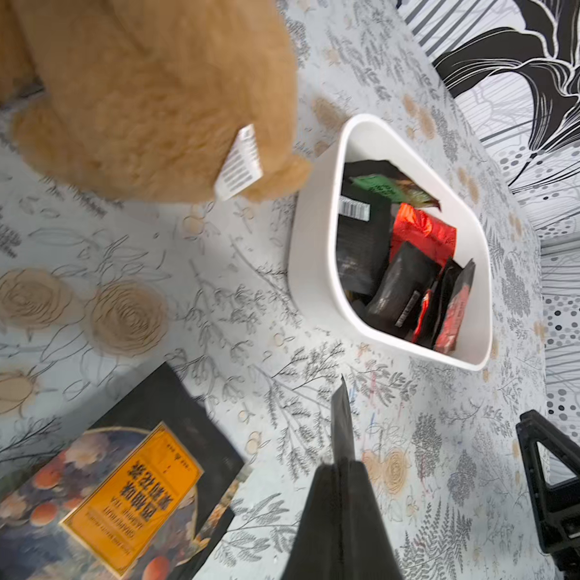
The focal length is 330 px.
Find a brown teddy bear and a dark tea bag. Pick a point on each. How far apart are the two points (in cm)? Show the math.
Brown teddy bear: at (160, 75), depth ≈ 11.1 cm
Dark tea bag: at (366, 222), depth ≈ 27.7 cm
Difference across the image ≈ 8.8 cm
Depth difference = 27.7 - 11.1 = 16.6 cm
Distance = √(difference across the image² + depth difference²) = √(8.8² + 16.6²) = 18.8 cm
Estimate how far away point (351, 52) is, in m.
0.35
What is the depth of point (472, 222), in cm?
36.5
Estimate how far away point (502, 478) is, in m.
0.47
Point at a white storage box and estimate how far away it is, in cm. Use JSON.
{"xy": [369, 139], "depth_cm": 26.7}
